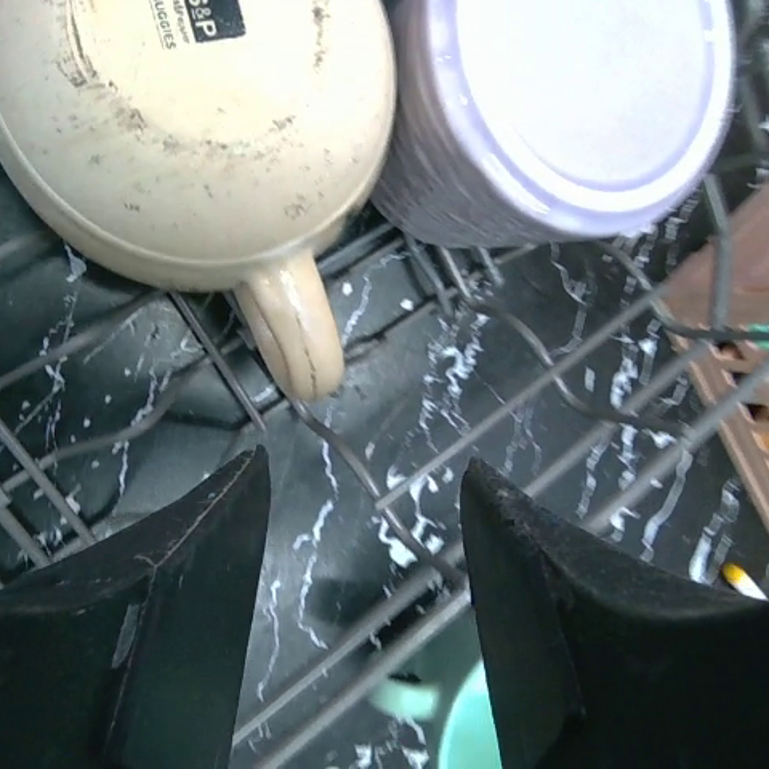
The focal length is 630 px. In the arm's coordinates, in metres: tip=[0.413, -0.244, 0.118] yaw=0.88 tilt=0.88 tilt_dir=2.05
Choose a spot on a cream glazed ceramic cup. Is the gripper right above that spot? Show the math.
Cream glazed ceramic cup: pixel (197, 143)
Where the gripper would land: (262, 421)
Error right in the image ≈ -0.037 m
Error up in the image ≈ 0.071 m
Image right, in the arm's axes = (cos(yaw), sin(yaw)) = (cos(0.88), sin(0.88)) = (0.637, 0.771)
Image up, in the arm's axes = (-sin(yaw), cos(yaw)) = (-0.771, 0.637)
Move = error right · image right + error up · image up = -0.037 · (0.637, 0.771) + 0.071 · (-0.771, 0.637) = (-0.078, 0.017) m
Target = tip + move = (0.413, -0.244) + (-0.078, 0.017) = (0.335, -0.227) m
Length of the move = √((-0.078)² + 0.017²) = 0.080 m
Lined up (within 0.02 m)? 0.080 ≥ 0.02, so no
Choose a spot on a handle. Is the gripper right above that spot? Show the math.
Handle: pixel (282, 300)
Where the gripper would land: (262, 421)
Error right in the image ≈ -0.013 m, after correcting for the viewing angle (in raw pixels, the point is right of the landing spot)
Error up in the image ≈ 0.040 m
Image right, in the arm's axes = (cos(yaw), sin(yaw)) = (cos(0.88), sin(0.88)) = (0.637, 0.771)
Image up, in the arm's axes = (-sin(yaw), cos(yaw)) = (-0.771, 0.637)
Move = error right · image right + error up · image up = -0.013 · (0.637, 0.771) + 0.040 · (-0.771, 0.637) = (-0.039, 0.015) m
Target = tip + move = (0.413, -0.244) + (-0.039, 0.015) = (0.374, -0.229) m
Length of the move = √((-0.039)² + 0.015²) = 0.042 m
Lined up (within 0.02 m)? 0.042 ≥ 0.02, so no
